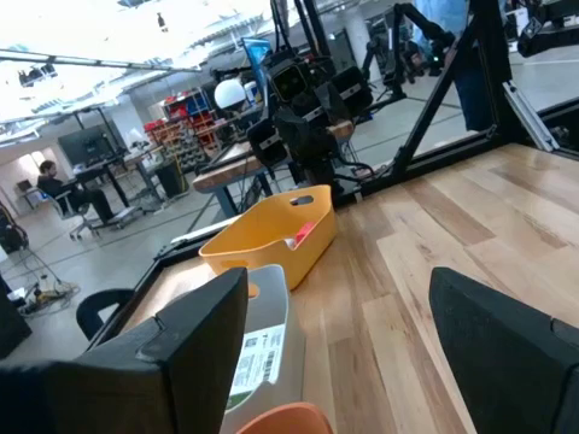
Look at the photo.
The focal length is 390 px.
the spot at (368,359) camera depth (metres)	0.35
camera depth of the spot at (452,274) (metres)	0.10
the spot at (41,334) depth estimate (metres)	3.09
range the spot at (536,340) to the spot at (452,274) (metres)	0.03
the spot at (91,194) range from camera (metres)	4.62
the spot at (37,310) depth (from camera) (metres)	3.65
